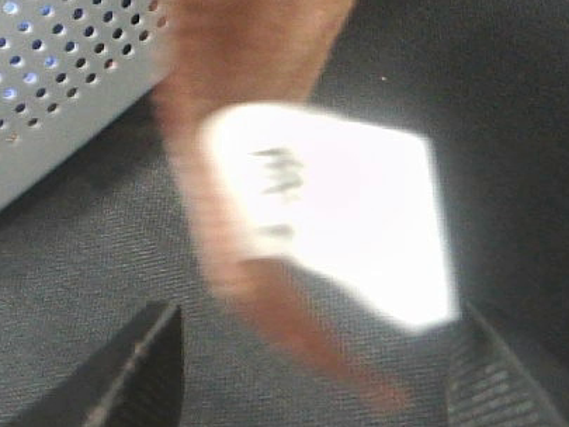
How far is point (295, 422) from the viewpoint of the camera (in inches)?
9.13

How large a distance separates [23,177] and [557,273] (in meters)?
0.205

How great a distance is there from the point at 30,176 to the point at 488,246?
7.10 inches

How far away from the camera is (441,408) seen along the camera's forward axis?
226 mm

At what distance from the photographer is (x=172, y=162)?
11.14 inches

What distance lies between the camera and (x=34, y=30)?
0.812 feet

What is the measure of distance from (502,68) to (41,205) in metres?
0.191

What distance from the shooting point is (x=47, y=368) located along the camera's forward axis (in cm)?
25.5

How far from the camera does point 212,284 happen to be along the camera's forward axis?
258 mm

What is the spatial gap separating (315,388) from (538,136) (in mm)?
123

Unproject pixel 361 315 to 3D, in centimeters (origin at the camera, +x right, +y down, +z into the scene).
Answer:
(2.7, 3.5, 24.2)

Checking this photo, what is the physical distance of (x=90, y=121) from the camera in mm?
292

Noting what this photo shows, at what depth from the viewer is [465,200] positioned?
0.253 meters

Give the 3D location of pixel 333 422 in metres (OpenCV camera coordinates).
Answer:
(0.016, 0.067, 0.230)

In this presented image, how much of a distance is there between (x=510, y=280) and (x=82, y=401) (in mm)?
180

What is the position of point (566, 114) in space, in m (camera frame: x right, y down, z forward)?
(0.106, -0.037, 0.260)

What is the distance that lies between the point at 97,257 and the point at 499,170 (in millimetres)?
153

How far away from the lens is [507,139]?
0.260 meters
